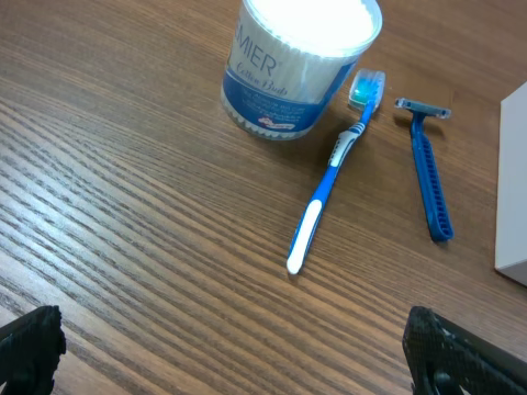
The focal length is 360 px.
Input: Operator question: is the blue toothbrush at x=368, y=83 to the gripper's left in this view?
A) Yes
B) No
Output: B)
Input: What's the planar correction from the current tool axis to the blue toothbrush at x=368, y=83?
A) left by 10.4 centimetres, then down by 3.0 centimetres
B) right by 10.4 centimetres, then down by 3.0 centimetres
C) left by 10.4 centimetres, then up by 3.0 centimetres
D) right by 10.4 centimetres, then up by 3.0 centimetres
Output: D)
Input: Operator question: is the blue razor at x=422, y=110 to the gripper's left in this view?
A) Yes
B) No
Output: B)
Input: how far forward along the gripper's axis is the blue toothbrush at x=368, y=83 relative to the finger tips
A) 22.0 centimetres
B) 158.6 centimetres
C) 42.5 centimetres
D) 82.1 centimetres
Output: A)
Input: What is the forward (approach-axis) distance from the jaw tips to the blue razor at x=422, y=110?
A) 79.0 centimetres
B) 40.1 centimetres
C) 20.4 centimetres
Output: C)
